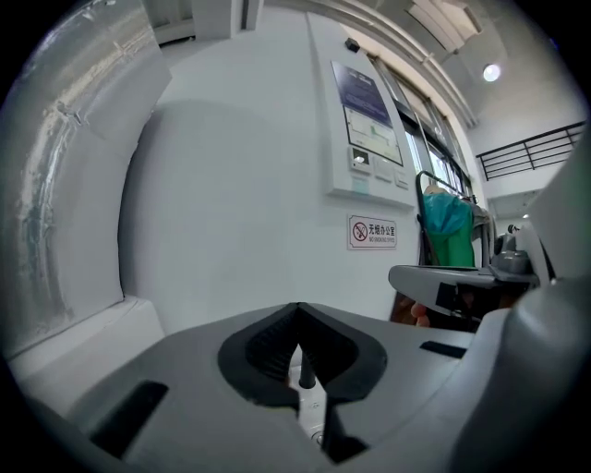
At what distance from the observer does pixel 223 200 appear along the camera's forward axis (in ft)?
1.096

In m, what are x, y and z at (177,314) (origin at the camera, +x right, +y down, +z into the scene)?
(-0.316, 0.213, 0.277)

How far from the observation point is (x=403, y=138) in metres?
0.514

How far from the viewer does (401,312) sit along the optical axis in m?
0.439

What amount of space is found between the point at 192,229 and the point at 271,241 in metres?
0.208

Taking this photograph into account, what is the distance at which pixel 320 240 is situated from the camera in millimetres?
406

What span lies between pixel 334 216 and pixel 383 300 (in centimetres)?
38.3

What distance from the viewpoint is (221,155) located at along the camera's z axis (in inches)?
13.18

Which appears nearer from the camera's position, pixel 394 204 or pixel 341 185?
pixel 341 185

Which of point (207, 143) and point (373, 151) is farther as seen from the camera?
point (373, 151)

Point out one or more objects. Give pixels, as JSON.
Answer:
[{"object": "faucet", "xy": [304, 369]}]

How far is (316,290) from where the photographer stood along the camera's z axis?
39.2 centimetres

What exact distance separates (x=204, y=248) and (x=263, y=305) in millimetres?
214

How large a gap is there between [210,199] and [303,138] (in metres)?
0.348

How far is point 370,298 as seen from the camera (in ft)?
1.454

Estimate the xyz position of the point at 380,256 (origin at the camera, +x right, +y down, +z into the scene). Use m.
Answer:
(0.315, 0.078, 0.466)

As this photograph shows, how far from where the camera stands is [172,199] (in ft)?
0.961

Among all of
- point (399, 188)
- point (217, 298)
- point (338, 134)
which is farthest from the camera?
point (399, 188)
